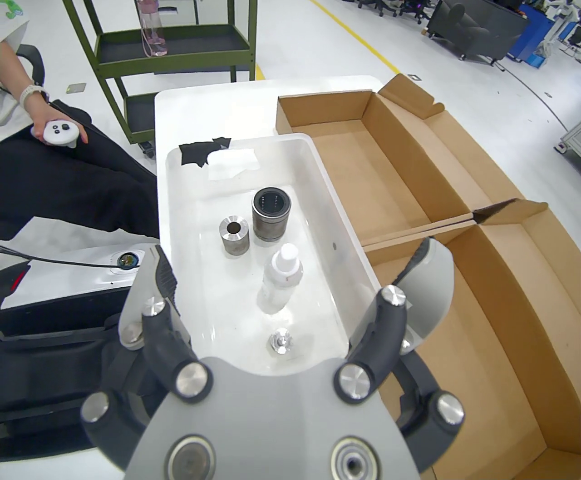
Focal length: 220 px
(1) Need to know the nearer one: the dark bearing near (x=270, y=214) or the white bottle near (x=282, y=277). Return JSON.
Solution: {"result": "white bottle"}
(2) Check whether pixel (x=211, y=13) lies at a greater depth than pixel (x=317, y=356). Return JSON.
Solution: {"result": true}
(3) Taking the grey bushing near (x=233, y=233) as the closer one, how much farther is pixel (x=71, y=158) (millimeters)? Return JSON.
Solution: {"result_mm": 174}
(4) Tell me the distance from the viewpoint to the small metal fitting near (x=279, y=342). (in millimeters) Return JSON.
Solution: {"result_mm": 268}
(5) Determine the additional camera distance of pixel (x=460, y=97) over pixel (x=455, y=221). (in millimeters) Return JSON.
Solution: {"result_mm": 1558}
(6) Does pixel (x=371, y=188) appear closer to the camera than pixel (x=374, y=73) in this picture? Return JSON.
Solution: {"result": true}
